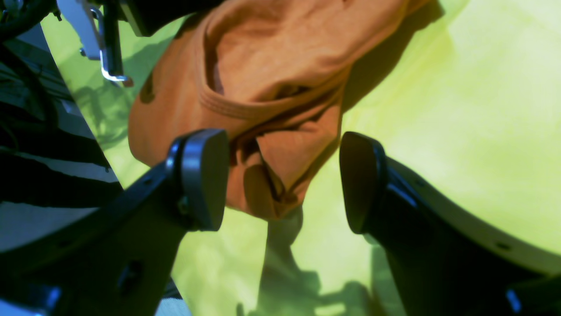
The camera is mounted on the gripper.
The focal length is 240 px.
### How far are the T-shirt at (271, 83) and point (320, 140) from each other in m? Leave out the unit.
0.051

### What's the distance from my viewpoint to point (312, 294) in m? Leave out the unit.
0.171

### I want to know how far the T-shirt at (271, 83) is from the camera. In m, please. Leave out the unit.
0.145

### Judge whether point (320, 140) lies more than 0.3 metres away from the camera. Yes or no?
no

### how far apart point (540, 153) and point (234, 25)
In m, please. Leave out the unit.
0.209

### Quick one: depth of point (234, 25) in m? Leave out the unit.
0.166

